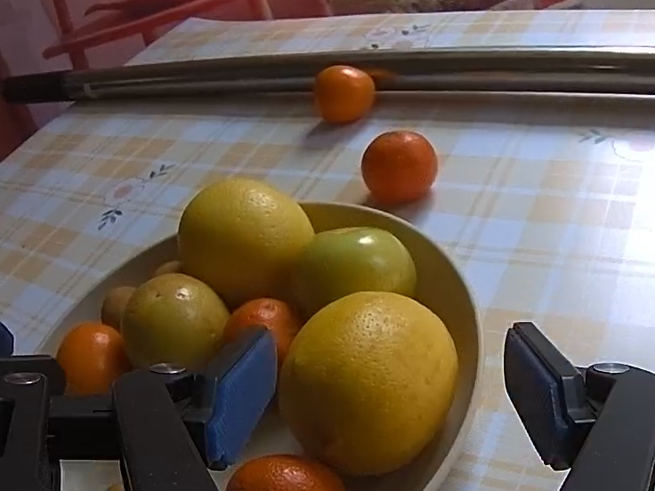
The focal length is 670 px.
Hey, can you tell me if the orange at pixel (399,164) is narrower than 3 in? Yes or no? yes
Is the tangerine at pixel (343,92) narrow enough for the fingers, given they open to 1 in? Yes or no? no
